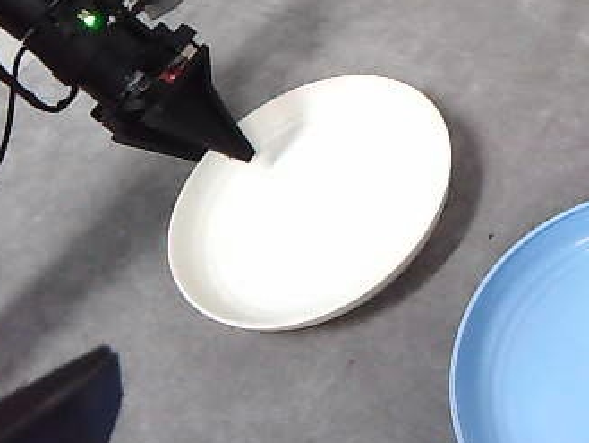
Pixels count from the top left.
**Question:** Is the camera more than 90 centimetres away from pixel (x=385, y=147)?
**Answer:** Nope.

**Question:** Depth estimate for pixel (x=136, y=72), please.
**Answer:** Looks like 52.1 centimetres.

**Question:** What depth would a depth sensor at the camera report for pixel (x=4, y=307)?
**Answer:** Maybe 63.4 centimetres.

**Question:** Compute the depth of pixel (x=435, y=171) in camera coordinates.
**Answer:** Pixel (x=435, y=171) sits about 49.3 centimetres away.

**Question:** Not the pixel distance, the real one: how far is pixel (x=435, y=171) from pixel (x=385, y=147)?
**Answer:** approx 5.4 centimetres

**Question:** What's the camera's distance to pixel (x=34, y=11)?
**Answer:** 48.9 centimetres or so.

